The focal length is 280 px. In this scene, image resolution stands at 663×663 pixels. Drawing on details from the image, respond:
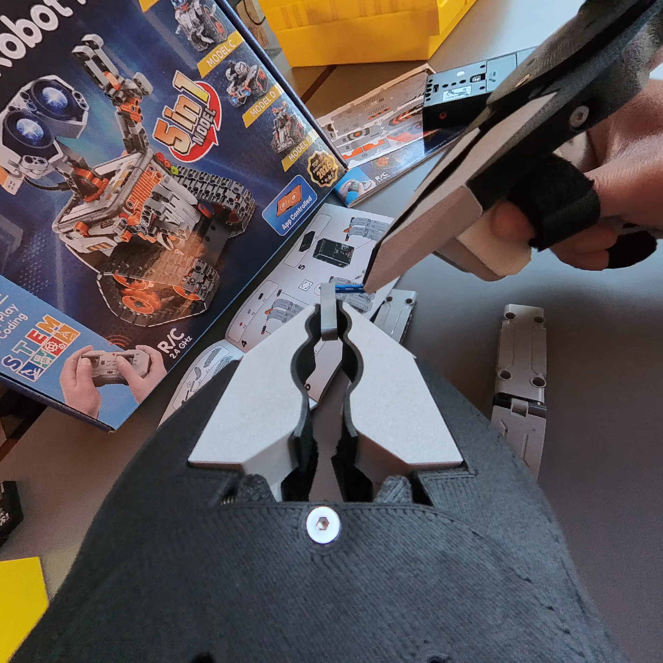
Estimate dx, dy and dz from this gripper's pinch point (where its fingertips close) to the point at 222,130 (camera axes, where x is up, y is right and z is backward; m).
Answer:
(0.147, -0.087, -0.070)

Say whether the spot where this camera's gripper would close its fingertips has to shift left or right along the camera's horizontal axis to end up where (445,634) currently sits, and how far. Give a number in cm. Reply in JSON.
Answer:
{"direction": "right", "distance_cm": 1.7}

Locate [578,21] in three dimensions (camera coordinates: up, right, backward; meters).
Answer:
(0.132, 0.105, -0.119)

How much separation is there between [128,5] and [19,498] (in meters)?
0.442

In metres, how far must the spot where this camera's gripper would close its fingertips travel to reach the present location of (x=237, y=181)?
0.158

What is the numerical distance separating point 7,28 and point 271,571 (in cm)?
32.3

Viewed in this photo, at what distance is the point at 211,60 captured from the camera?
213mm

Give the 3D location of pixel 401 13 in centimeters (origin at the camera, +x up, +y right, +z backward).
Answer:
(37.5, 8.2, -32.9)

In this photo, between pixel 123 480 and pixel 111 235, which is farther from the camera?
pixel 111 235

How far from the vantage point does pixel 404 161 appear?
0.967 feet

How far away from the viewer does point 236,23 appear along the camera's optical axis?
21.7cm

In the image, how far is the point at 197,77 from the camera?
212mm

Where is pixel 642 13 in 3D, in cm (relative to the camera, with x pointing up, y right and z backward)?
(10.2, 10.0, -8.9)

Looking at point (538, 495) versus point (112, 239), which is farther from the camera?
point (112, 239)

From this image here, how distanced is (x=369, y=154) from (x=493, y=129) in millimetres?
226

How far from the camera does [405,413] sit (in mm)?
76

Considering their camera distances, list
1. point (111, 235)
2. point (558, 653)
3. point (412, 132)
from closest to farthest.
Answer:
point (558, 653)
point (111, 235)
point (412, 132)

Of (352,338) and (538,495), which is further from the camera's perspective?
(352,338)

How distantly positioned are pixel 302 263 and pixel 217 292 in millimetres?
88

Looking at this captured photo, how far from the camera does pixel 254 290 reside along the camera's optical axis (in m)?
0.281

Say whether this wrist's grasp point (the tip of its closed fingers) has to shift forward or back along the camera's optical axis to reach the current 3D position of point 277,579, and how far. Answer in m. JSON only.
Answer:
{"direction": "back", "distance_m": 0.109}

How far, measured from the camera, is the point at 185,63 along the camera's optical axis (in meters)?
0.207

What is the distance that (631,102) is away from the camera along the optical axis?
0.119m

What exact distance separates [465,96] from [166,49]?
25.8 cm

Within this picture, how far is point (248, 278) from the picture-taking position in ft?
0.827

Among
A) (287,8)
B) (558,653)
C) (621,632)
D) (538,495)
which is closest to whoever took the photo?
(558,653)

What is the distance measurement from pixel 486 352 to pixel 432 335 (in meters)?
0.038
